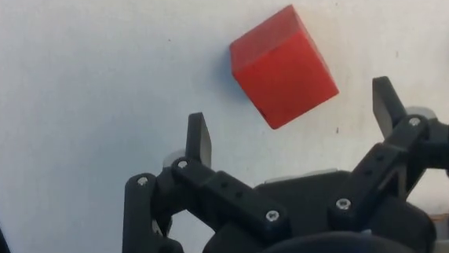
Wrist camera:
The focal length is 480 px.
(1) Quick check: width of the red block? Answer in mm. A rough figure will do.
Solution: 49 mm.
